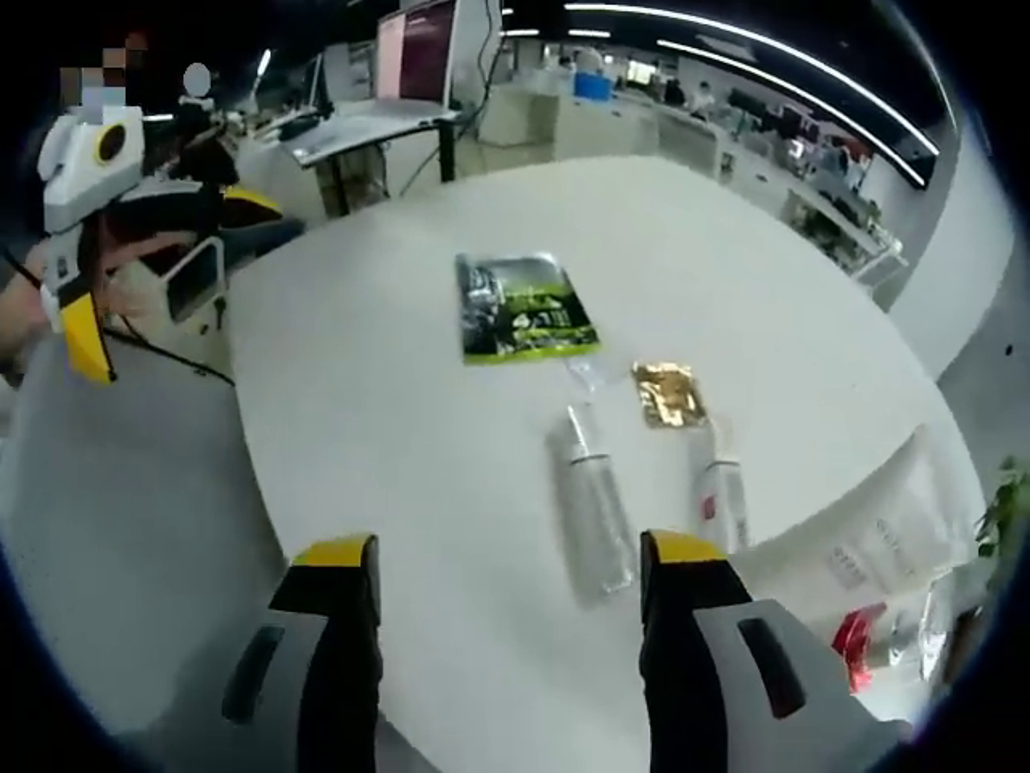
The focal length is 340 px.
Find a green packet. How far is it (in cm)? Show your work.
Position in the image: (523, 313)
Opposite edges: (463, 310), (578, 300)
Apparent size = sqrt((578 - 463)^2 + (310 - 300)^2) = 115 px
Real size: about 11.3 cm
Distance = focal length * real size / apparent size = 340 * 11.3 / 115 = 33.4 cm
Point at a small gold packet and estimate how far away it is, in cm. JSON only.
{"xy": [667, 385], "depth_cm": 27.2}
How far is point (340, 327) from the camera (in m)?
0.30
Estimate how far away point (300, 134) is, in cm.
45.6
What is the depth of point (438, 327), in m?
0.30
